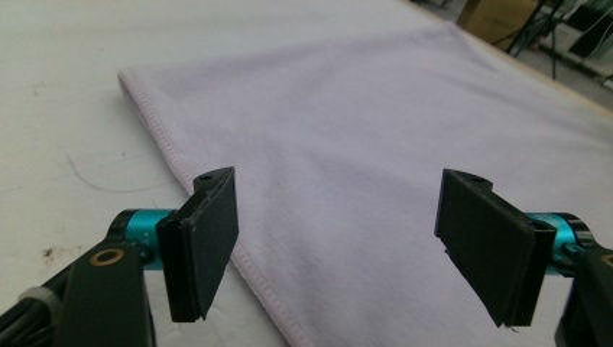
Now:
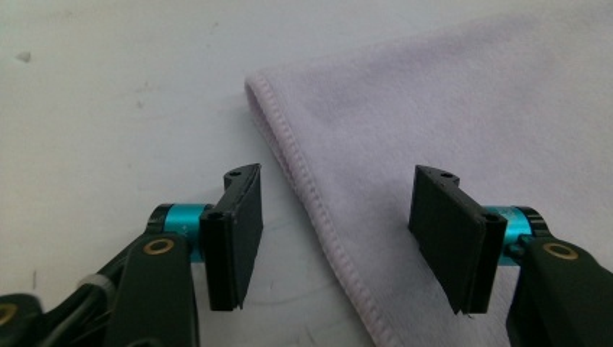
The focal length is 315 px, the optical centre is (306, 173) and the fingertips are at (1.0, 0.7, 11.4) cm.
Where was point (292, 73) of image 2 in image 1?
[151, 69]
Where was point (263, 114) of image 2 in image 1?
[135, 103]
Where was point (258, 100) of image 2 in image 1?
[129, 90]
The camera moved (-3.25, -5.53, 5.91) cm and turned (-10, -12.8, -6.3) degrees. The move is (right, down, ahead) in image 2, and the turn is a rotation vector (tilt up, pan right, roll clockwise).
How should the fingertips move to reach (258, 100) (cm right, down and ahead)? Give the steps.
Match in image 1: (129, 90)
Lens distortion: small
Without the rotation = (129, 90) rotated by (10, 12.8, 6.3) degrees = (217, 23)
Disparity in y = 23 − 100 = -77 px
Pixels from centre = 23 − 173 = -150 px
Depth = (focal length × move down − pixels from centre × move ahead) ÷ disparity = (315 × (-5.53) − (-150) × 5.91) ÷ (-77) = (-1741.95 − (-886.5)) ÷ (-77) = -855.45 ÷ (-77) = 11.1 cm
Right of the camera = (x − centre x) × depth ÷ focal length = (258 − 306) × 11.1 ÷ 315 = -1.7 cm
Down from the camera = (y − centre y) × depth ÷ focal length = (100 − 173) × 11.1 ÷ 315 = -2.6 cm
From the fingertips = (right, down, depth) − fingertips = (-1.7, -2.6, 11.1) − (1.0, 0.7, 11.4) = (-2.7, -3.3, -0.3) cm
Between the fingers? no
